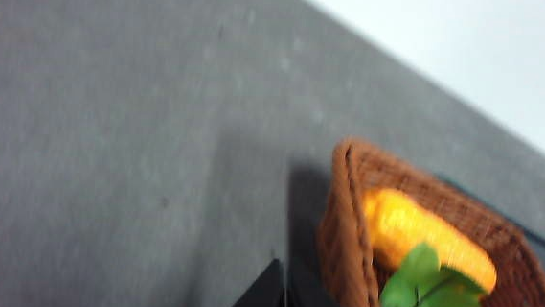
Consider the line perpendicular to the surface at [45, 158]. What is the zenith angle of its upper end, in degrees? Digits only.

0

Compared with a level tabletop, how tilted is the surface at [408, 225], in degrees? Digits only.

32

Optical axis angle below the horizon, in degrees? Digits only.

33

